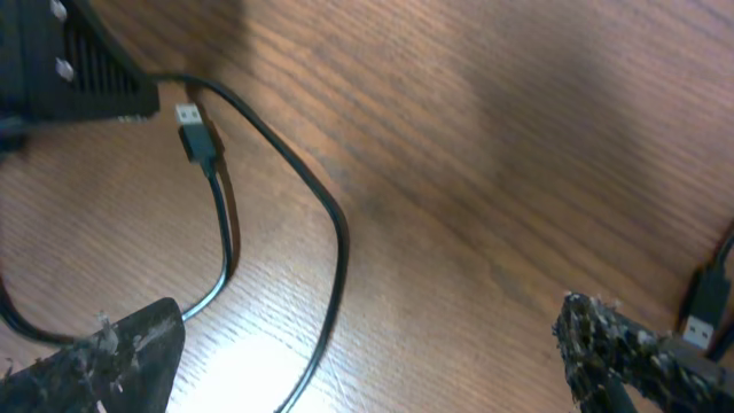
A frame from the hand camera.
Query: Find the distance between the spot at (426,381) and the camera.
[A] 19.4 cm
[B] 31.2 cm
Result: A
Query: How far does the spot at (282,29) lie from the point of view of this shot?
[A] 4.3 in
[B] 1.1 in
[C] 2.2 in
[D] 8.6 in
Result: D
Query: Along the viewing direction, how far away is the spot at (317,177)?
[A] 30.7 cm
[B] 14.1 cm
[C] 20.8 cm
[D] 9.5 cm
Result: C
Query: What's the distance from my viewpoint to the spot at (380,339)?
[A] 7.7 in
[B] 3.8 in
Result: A
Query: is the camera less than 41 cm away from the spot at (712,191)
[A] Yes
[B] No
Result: A
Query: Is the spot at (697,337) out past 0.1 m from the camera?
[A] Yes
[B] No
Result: A
